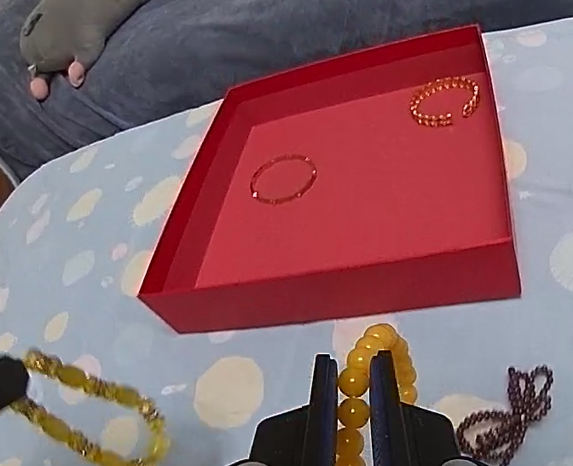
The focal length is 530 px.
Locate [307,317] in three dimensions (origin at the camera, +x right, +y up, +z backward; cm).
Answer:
(1.3, -5.2, -32.7)

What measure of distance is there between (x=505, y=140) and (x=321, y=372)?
0.31 metres

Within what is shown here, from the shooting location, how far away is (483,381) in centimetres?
25.3

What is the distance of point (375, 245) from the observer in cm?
35.0

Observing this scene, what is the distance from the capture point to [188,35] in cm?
102.6

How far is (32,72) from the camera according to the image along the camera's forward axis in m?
1.19

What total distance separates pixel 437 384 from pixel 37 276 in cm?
45.2

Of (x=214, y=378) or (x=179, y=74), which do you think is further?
(x=179, y=74)

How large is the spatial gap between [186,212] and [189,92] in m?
0.71

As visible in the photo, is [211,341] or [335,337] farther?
[211,341]

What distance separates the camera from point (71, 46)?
3.761 feet

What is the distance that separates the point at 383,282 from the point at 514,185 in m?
0.12

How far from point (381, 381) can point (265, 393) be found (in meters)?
0.22

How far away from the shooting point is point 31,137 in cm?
123.5

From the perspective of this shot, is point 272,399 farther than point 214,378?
No

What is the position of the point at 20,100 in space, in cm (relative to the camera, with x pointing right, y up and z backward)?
(-68.1, 33.2, -119.5)

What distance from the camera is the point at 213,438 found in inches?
12.03

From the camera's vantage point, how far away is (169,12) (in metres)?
1.14

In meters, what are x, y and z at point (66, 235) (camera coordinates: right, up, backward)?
(-0.252, -0.002, -0.567)

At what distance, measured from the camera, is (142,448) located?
0.32 meters

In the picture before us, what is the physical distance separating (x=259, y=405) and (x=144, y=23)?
1.09 m

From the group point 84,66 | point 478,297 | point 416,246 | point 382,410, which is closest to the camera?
point 382,410

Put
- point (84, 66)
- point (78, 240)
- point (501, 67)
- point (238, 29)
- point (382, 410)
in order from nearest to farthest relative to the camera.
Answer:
point (382, 410) → point (501, 67) → point (78, 240) → point (238, 29) → point (84, 66)
